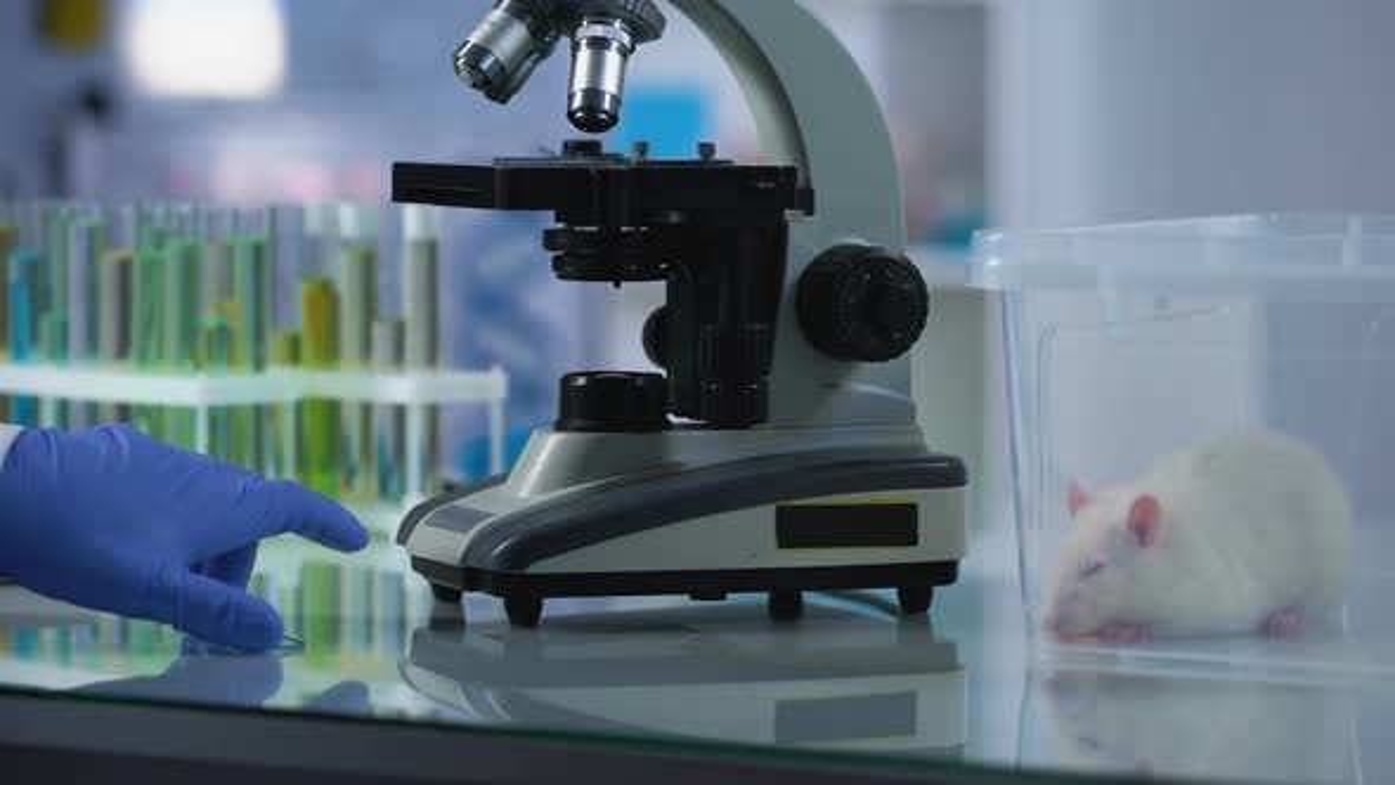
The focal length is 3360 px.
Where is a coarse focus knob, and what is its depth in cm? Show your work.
Location: (861, 303)
Endpoints: (800, 296), (928, 313)
Span in pixels = sqrt((928 - 800)^2 + (313 - 296)^2) = 129 px
Actual span ≈ 4.9 cm
Depth = focal length * actual span / span in pixels = 3360 * 4.9 / 129 = 127.6 cm
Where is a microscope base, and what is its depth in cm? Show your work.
Location: (703, 533)
Endpoints: (410, 552), (963, 518)
Span in pixels = sqrt((963 - 410)^2 + (552 - 518)^2) = 554 px
Actual span ≈ 20.8 cm
Depth = focal length * actual span / span in pixels = 3360 * 20.8 / 554 = 126.2 cm
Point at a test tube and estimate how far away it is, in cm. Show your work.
Location: (358, 336)
Endpoints: (355, 495), (358, 206)
Span in pixels = sqrt((358 - 355)^2 + (495 - 206)^2) = 289 px
Actual span ≈ 13.2 cm
Depth = focal length * actual span / span in pixels = 3360 * 13.2 / 289 = 153.5 cm
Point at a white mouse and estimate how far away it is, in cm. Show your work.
Location: (1204, 547)
Endpoints: (1048, 589), (1348, 507)
Span in pixels = sqrt((1348 - 1048)^2 + (589 - 507)^2) = 311 px
Actual span ≈ 11.1 cm
Depth = focal length * actual span / span in pixels = 3360 * 11.1 / 311 = 119.9 cm
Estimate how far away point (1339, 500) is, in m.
1.170
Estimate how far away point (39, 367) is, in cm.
152.1
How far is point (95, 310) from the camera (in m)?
1.525
